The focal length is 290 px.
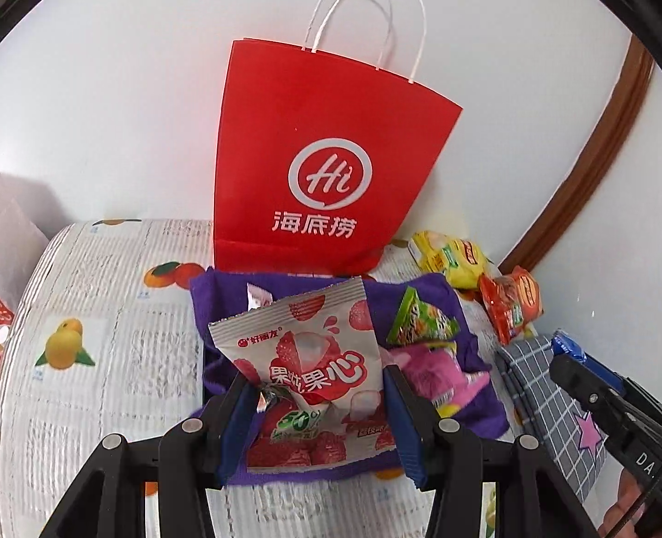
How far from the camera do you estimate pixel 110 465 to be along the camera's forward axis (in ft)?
0.145

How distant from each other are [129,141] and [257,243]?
0.236m

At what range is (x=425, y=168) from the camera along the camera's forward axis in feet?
0.958

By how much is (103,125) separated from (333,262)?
375 millimetres

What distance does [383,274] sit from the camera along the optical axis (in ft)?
1.456

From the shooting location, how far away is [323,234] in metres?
0.335

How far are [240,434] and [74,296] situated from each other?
0.330m

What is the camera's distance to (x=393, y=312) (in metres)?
0.372

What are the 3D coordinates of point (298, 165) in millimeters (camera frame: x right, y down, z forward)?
(-30, -100, 261)

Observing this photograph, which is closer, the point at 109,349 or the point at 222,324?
the point at 222,324

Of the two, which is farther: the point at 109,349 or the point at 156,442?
the point at 109,349

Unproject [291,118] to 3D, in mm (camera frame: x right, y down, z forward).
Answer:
(-33, -133, 224)

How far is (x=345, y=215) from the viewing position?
320 mm

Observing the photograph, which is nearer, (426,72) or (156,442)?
(156,442)

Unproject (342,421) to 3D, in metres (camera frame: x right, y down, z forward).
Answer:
(0.005, 0.058, 0.097)

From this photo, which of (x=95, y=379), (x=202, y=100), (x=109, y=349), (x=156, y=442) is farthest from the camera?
(x=202, y=100)

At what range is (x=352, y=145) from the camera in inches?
10.02

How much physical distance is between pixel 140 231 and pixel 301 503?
0.405m

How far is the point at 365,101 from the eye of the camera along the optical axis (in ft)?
0.735

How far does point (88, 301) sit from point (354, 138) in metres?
0.348

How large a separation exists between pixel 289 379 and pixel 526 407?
1.321 feet

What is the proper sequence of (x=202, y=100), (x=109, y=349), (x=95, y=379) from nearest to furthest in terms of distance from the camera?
(x=95, y=379), (x=109, y=349), (x=202, y=100)

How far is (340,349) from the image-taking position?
0.114m
